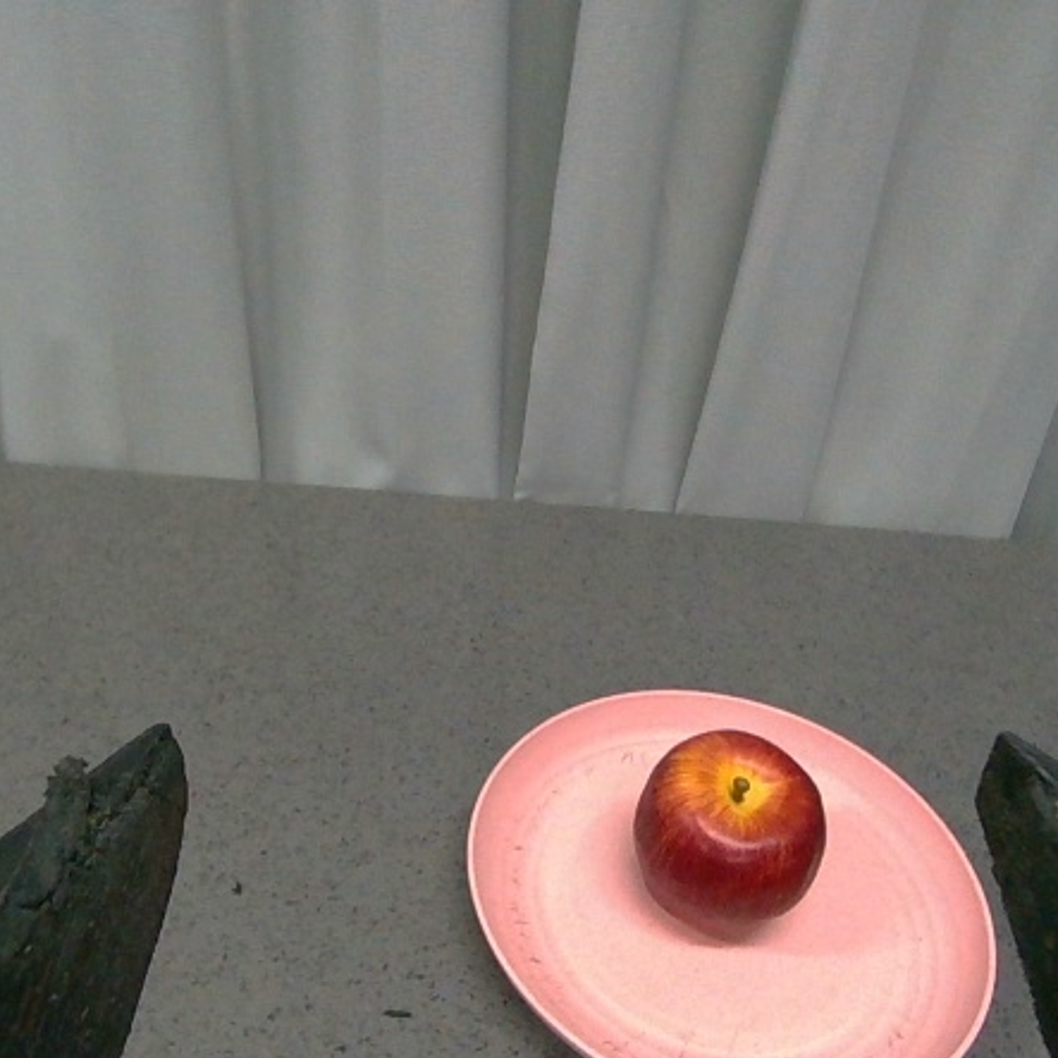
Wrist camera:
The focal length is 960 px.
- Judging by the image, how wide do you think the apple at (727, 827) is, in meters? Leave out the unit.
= 0.076
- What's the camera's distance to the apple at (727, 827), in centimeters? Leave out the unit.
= 37.9
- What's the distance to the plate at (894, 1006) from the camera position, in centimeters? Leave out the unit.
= 38.5
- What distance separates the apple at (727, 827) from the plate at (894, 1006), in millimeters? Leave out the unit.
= 103
